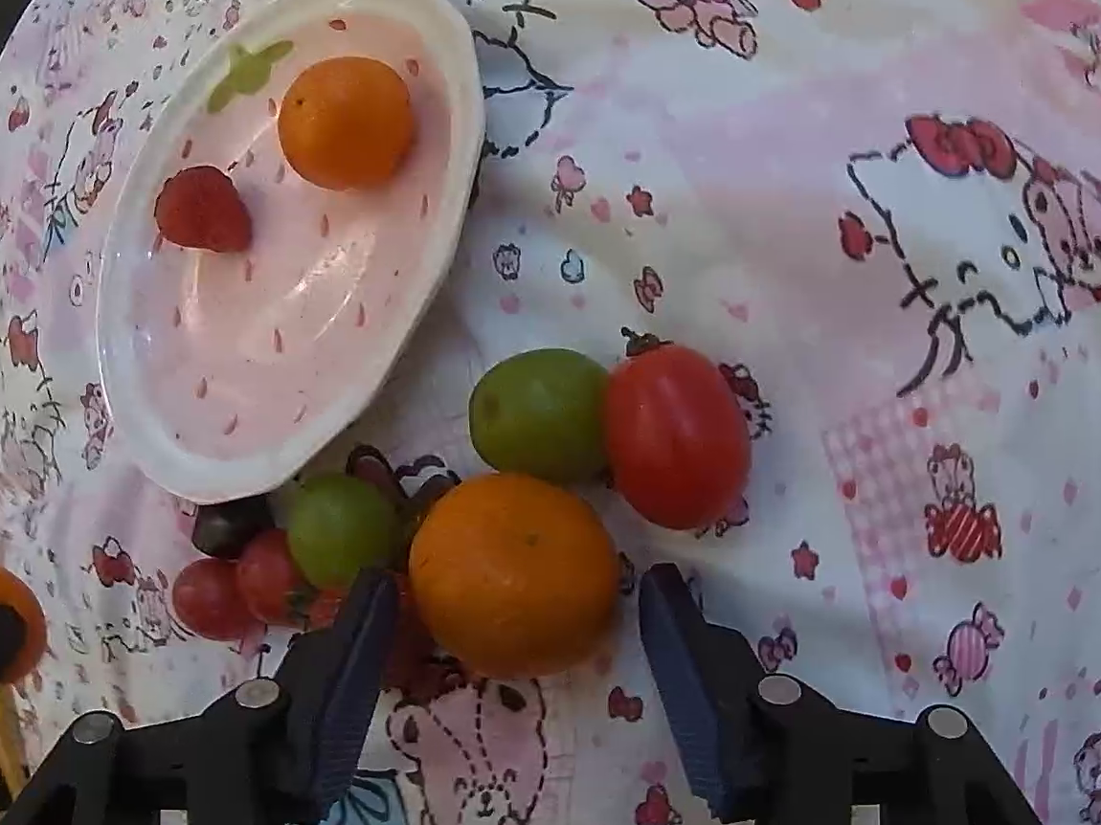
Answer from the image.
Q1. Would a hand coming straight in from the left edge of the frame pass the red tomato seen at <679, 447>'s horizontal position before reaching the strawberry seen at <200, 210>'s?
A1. no

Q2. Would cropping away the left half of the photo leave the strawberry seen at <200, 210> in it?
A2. no

